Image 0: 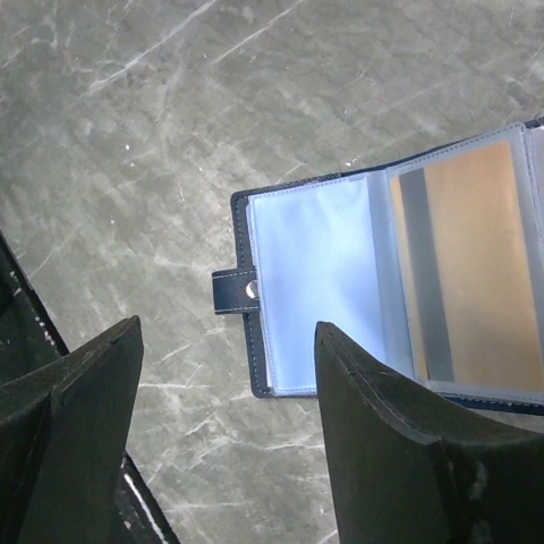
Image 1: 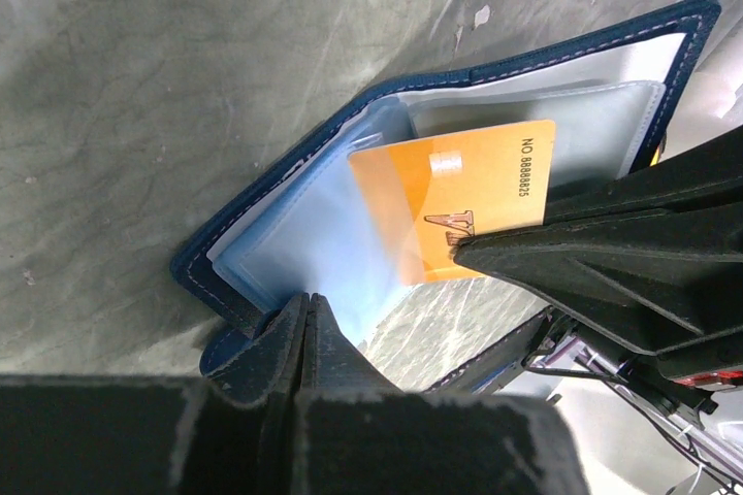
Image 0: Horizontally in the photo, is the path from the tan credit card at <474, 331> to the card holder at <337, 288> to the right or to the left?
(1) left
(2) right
1
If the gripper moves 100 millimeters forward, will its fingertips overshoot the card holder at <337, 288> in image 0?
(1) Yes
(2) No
1
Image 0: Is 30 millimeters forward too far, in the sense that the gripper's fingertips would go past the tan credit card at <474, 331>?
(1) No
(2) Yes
2
